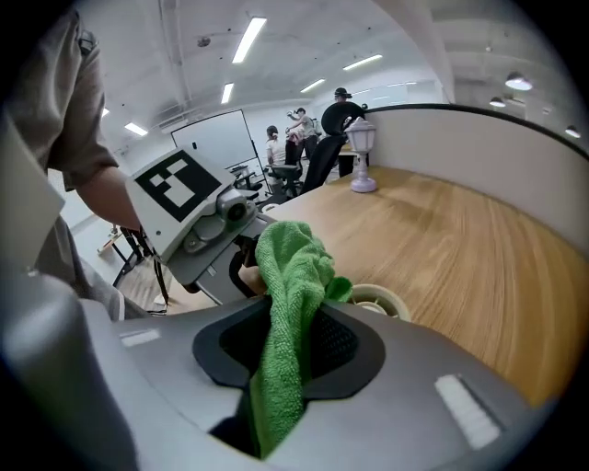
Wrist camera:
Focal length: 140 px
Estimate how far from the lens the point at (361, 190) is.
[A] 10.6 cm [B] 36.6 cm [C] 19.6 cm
B
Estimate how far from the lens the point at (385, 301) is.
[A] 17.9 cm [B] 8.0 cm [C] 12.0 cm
C
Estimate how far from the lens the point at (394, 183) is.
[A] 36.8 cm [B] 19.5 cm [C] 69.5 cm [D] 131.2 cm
A
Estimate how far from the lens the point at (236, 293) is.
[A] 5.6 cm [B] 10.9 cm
B
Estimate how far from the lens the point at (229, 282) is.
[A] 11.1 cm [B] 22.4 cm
A
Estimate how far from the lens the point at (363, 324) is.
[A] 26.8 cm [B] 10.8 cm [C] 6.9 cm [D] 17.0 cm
C
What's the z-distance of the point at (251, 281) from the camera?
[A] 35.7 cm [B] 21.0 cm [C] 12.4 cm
B
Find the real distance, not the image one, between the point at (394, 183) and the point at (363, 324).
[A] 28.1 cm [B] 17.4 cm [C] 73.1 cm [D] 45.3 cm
D
